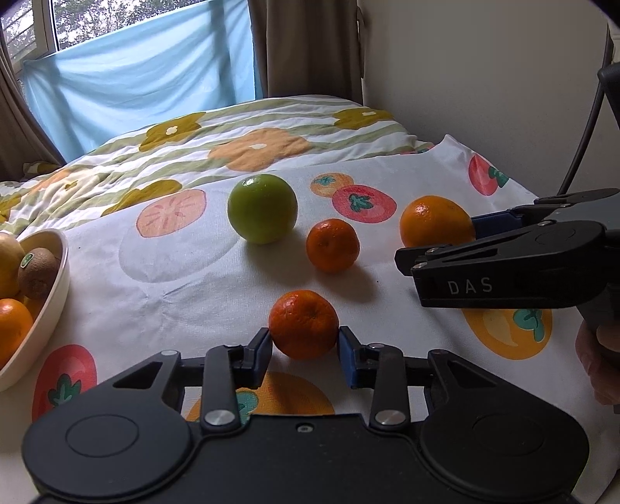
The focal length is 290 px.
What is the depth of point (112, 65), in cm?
92.2
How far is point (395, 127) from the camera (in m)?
0.756
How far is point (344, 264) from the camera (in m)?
0.194
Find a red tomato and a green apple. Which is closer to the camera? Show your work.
Red tomato: at (362, 203), depth ≈ 26.1 cm
Green apple: at (261, 203), depth ≈ 20.3 cm
Comparison: 20.3 < 26.1
Closer: green apple
